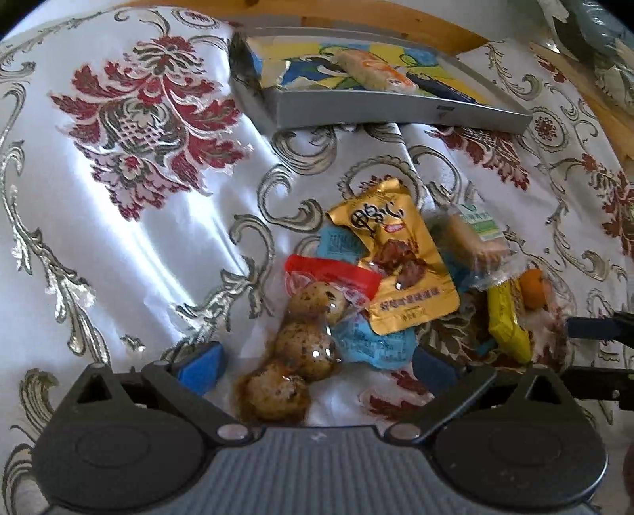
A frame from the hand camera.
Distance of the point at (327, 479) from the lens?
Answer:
about 4.3 centimeters
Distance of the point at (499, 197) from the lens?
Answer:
about 24.6 centimeters
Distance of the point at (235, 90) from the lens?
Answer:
about 20.7 centimeters
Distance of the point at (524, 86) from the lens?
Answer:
about 31.5 centimeters
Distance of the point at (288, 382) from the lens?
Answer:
about 12.8 centimeters
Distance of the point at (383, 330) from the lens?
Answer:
about 16.5 centimeters
